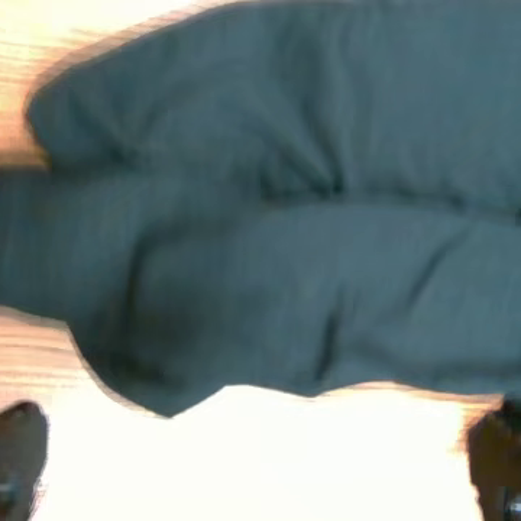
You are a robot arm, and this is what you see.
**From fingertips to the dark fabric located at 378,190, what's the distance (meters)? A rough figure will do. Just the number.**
0.21

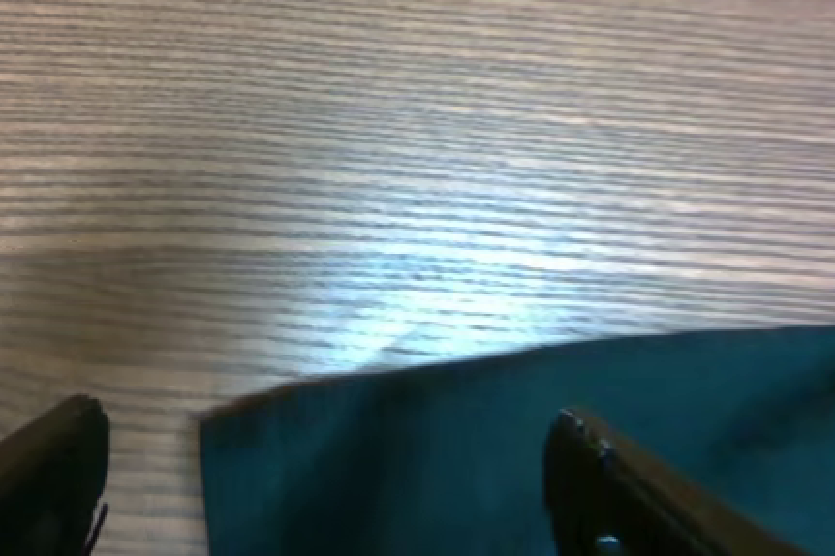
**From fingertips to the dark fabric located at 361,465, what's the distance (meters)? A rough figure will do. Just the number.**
0.06

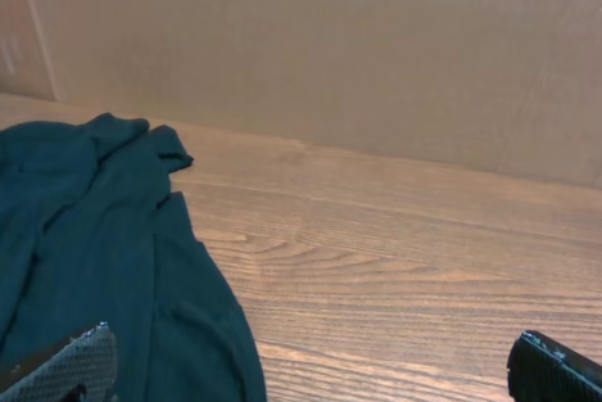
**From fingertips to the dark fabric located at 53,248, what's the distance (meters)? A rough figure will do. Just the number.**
0.31

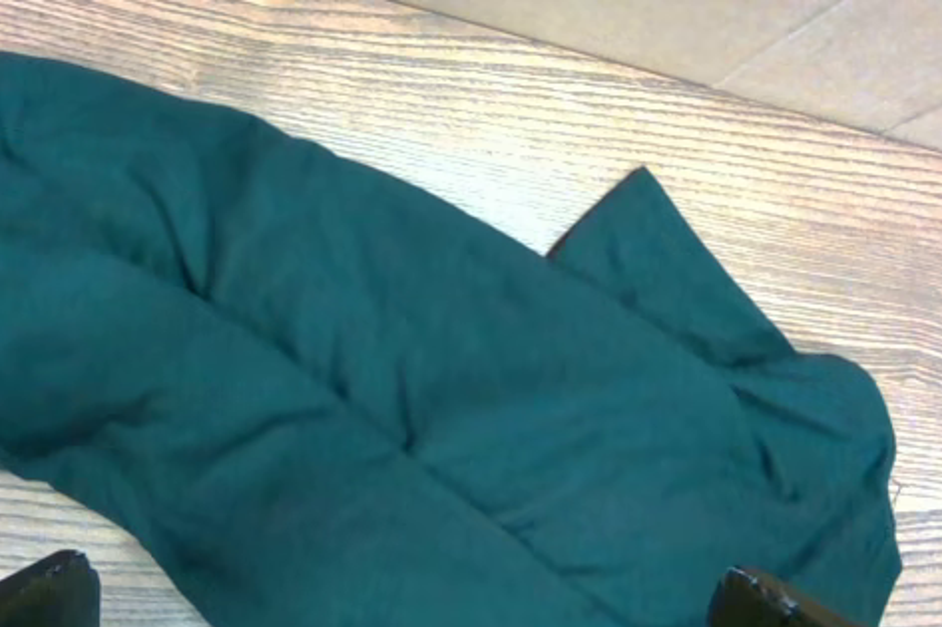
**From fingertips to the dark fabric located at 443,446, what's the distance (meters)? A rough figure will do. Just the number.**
0.25

